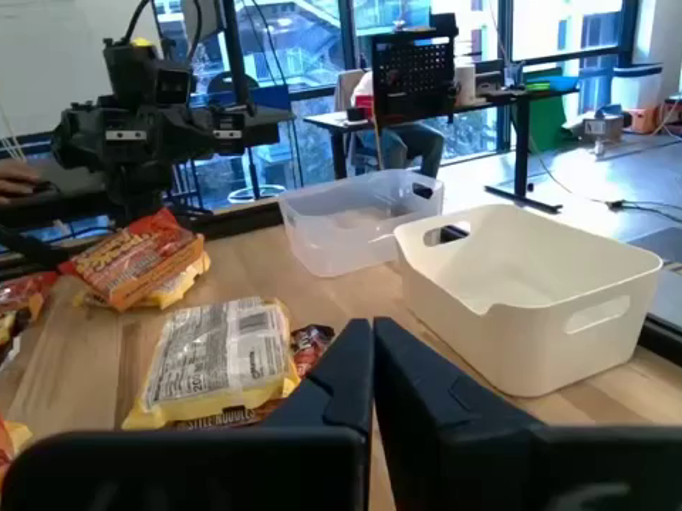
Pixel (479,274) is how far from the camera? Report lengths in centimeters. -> 50.1 centimeters
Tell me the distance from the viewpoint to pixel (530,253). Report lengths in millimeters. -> 459 millimeters
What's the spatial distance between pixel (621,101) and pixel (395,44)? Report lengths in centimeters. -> 361.7 centimeters
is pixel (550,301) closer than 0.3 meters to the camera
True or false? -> False
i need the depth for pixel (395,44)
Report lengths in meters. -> 2.315 meters
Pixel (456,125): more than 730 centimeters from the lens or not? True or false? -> False
